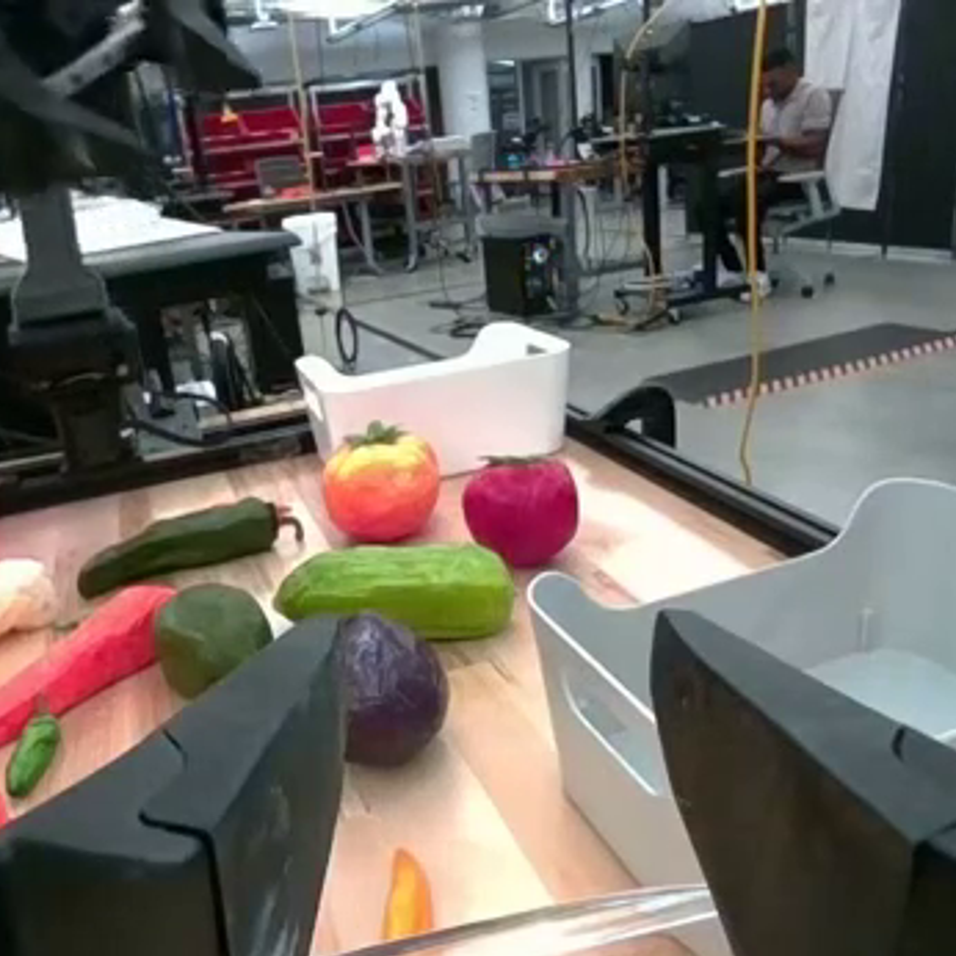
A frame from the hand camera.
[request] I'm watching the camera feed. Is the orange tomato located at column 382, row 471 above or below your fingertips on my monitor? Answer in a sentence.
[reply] In the 2D image, the orange tomato located at column 382, row 471 is above the fingertips.
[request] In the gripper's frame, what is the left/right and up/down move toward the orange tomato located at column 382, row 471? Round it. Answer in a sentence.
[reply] It's 3 cm left and 12 cm down in the gripper's frame.
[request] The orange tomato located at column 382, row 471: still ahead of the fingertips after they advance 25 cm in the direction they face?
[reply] yes
